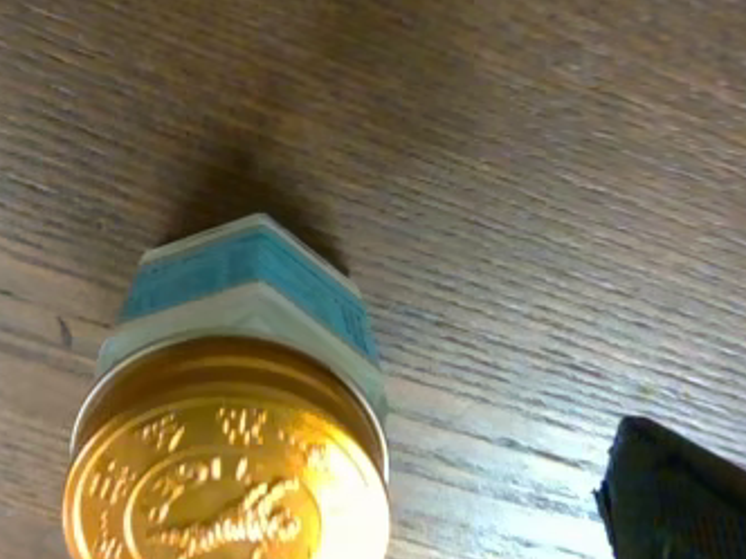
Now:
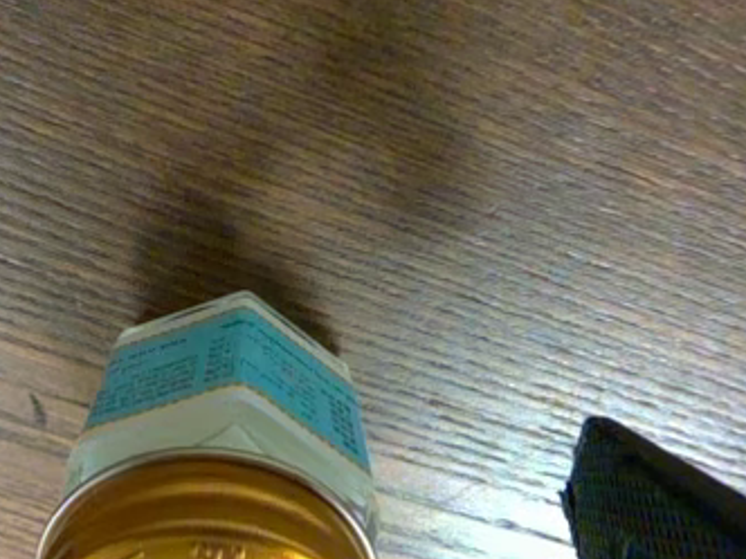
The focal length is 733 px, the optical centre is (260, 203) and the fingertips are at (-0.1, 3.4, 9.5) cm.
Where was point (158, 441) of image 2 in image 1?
[183, 327]
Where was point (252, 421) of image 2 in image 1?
[270, 312]
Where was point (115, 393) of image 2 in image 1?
[141, 298]
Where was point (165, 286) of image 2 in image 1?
[185, 211]
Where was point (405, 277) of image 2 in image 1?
[411, 201]
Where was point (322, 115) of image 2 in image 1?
[333, 44]
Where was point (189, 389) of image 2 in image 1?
[212, 287]
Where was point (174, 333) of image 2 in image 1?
[195, 249]
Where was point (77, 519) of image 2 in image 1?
[110, 395]
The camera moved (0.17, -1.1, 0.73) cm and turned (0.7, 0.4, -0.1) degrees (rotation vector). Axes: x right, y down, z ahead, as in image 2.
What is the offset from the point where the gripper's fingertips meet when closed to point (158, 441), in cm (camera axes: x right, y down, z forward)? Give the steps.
Same point in image 1: (183, 327)
Lens distortion: small
Corrected for the turn = (183, 327) rotated by (-0.7, -0.4, 0.1) degrees = (177, 336)
Disparity in y = 336 − 441 = -105 px
Pixels from centre = 336 − 203 = 133 px
Depth = (focal length × move down − pixels from centre × move ahead) ÷ disparity = (733 × (-1.1) − 133 × 0.73) ÷ (-105) = (-806.3 − 97.09) ÷ (-105) = -903.39 ÷ (-105) = 8.6 cm
Right of the camera = (x − centre x) × depth ÷ focal length = (158 − 260) × 8.6 ÷ 733 = -1.2 cm
Down from the camera = (y − centre y) × depth ÷ focal length = (441 − 203) × 8.6 ÷ 733 = 2.8 cm
From the fingertips = (right, down, depth) − fingertips = (-1.2, 2.8, 8.6) − (-0.1, 3.4, 9.5) = (-1.1, -0.6, -0.9) cm
Is that point where the fingertips would close? yes
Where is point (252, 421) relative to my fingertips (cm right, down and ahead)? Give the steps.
Same point in image 1: (270, 312)
Lens distortion: small
Corrected for the turn = (270, 312) rotated by (-0.7, -0.4, 0.1) degrees = (265, 321)
Disparity in y = 321 − 421 = -100 px
Pixels from centre = 321 − 203 = 118 px
Depth = (focal length × move down − pixels from centre × move ahead) ÷ disparity = (733 × (-1.1) − 118 × 0.73) ÷ (-100) = (-806.3 − 86.14) ÷ (-100) = -892.44 ÷ (-100) = 8.9 cm
Right of the camera = (x − centre x) × depth ÷ focal length = (252 − 260) × 8.9 ÷ 733 = -0.1 cm
Down from the camera = (y − centre y) × depth ÷ focal length = (421 − 203) × 8.9 ÷ 733 = 2.6 cm
From the fingertips = (right, down, depth) − fingertips = (-0.1, 2.6, 8.9) − (-0.1, 3.4, 9.5) = (0.0, -0.8, -0.6) cm
Is that point where the fingertips would close? yes
